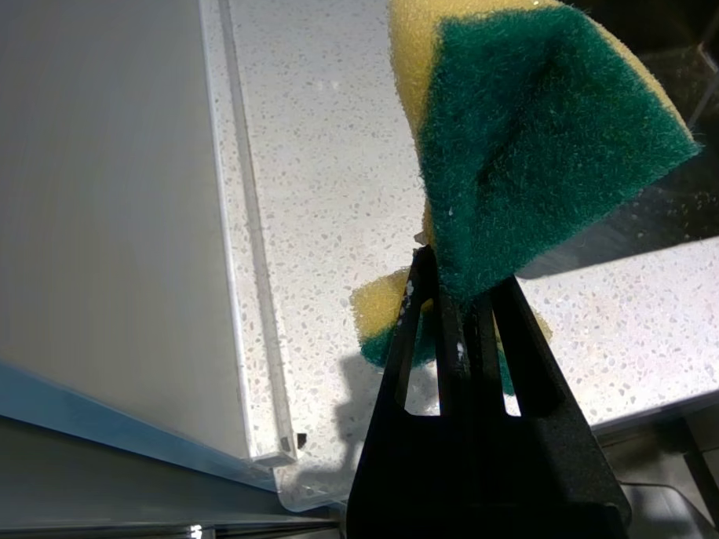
**Question:** Pick the nearer of point (395, 180) and point (271, 493). Reply in plain English.
**Answer:** Looking at point (395, 180) and point (271, 493), the camera sits closer to point (271, 493).

**Question:** Range to point (217, 274)? (Unit: centimetres) Reply in plain English.
**Answer:** In camera coordinates, point (217, 274) has a depth of 27.1 cm.

**Question:** Based on this photo, what's the distance between point (709, 344) and point (281, 160)? (Unit: centimetres) Reply in plain English.
**Answer:** The 3D distance between point (709, 344) and point (281, 160) comes to 31.8 cm.

**Question:** Estimate the distance between the camera and point (281, 160). (Unit: centimetres) Reply in plain English.
**Answer:** The image puts point (281, 160) at a depth of 38.1 cm.

**Question:** Find the distance between point (311, 434) and the camera. (Unit: centimetres) Reply in plain English.
**Answer:** Point (311, 434) appears at a camera distance of 30.0 cm.

